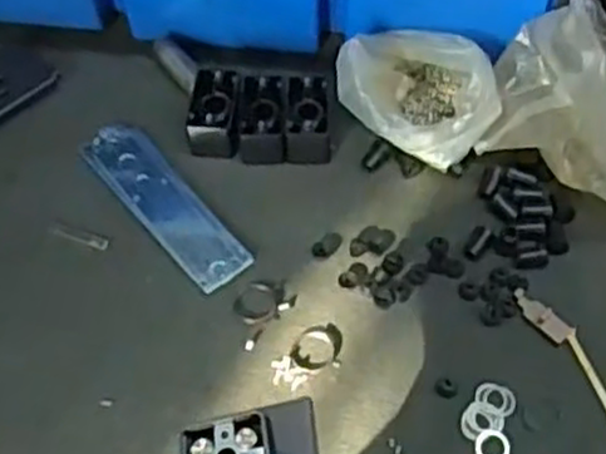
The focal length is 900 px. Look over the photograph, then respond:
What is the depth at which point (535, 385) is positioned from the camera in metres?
0.51

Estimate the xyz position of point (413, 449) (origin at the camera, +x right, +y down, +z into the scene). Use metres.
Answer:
(0.061, 0.120, 0.489)

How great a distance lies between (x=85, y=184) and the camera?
0.58m

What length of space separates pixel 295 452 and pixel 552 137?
286 mm

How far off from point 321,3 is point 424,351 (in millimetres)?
260

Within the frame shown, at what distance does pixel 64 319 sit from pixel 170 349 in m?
0.06

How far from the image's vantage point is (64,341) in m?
0.53

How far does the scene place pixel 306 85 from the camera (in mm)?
596

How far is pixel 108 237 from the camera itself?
568mm

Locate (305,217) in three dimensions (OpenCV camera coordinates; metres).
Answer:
(0.003, -0.006, 0.567)

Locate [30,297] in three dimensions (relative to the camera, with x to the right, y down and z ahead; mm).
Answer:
(-156, 40, 549)

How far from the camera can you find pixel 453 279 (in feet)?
1.78

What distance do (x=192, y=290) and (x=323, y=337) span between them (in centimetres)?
8.3

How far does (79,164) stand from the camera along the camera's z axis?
59.2cm

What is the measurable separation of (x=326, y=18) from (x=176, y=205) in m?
0.18

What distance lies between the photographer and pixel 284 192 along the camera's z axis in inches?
22.76

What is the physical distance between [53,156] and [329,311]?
0.21 metres

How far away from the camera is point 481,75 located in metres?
0.57
